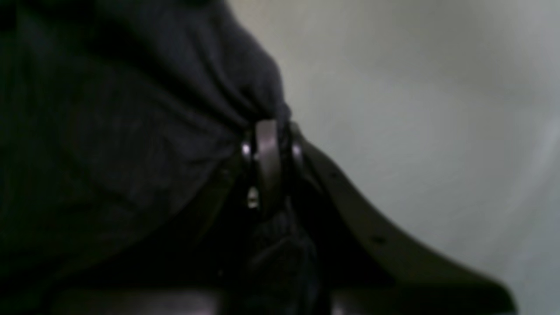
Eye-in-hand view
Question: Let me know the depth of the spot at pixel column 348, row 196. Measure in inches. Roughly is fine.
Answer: ~3 in

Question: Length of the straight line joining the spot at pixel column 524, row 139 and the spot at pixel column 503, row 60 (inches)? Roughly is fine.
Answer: ~2 in

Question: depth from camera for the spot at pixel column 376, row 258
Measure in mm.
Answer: ~52 mm

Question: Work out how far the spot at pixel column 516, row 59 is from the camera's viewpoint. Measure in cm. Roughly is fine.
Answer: ~15 cm

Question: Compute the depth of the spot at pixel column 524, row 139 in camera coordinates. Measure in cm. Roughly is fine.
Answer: ~15 cm

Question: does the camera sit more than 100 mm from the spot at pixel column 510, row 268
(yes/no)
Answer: yes

